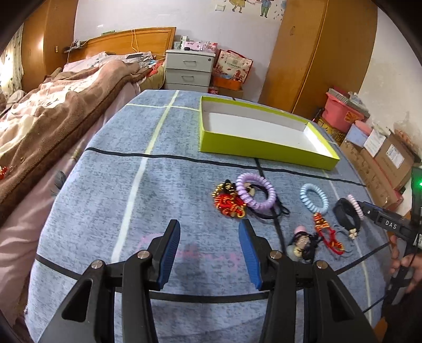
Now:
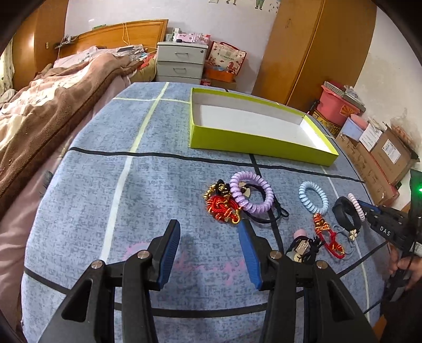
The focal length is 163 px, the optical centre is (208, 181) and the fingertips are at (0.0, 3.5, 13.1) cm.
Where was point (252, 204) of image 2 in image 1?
[256, 201]
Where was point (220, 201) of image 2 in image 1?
[227, 198]
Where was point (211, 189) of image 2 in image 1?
[219, 188]
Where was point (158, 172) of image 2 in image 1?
[171, 172]
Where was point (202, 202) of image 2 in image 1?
[211, 199]
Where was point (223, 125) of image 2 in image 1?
[230, 131]
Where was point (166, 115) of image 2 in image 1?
[177, 121]
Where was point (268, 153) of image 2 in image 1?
[272, 157]
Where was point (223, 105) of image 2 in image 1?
[231, 113]
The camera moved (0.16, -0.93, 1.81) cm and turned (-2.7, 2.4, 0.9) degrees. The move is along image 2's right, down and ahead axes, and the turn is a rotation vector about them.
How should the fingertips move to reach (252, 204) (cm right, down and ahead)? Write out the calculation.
Match in image 1: (256, 201)
Lens distortion: small
With the camera's turn undone = (256, 201) rotated by (2.7, -2.4, -0.9) degrees = (249, 192)
Shift in y = 192 − 204 = -12 px
Pixels from centre = 192 − 181 = 11 px
Depth = (focal length × move down − pixels from centre × move ahead) / shift = (163 × (-0.93) − 11 × 1.81) / (-12) = (-151.59 − 19.91) / (-12) = -171.5 / (-12) = 14.3 cm
Right of the camera ≈ 4.0 cm
Down from the camera ≈ 2.1 cm
Offset = (right, down, depth) − fingertips = (4.0, 2.1, 14.3) − (0.0, 3.5, 13.1) = (4.0, -1.4, 1.2) cm
Would closing now pinch that exact spot? no
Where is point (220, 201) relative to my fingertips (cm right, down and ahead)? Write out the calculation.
Match in image 1: (227, 198)
Lens distortion: small
With the camera's turn undone = (227, 198) rotated by (2.7, -2.4, -0.9) degrees = (220, 190)
Shift in y = 190 − 201 = -11 px
Pixels from centre = 190 − 181 = 9 px
Depth = (focal length × move down − pixels from centre × move ahead) / shift = (163 × (-0.93) − 9 × 1.81) / (-11) = (-151.59 − 16.29) / (-11) = -167.88 / (-11) = 15.3 cm
Right of the camera = (x − centre x) × depth / focal length = (220 − 208) × 15.3 / 163 = 1.1 cm
Down from the camera = (y − centre y) × depth / focal length = (201 − 181) × 15.3 / 163 = 1.9 cm
Offset = (right, down, depth) − fingertips = (1.1, 1.9, 15.3) − (0.0, 3.5, 13.1) = (1.1, -1.6, 2.2) cm
Would closing now pinch that exact spot? no
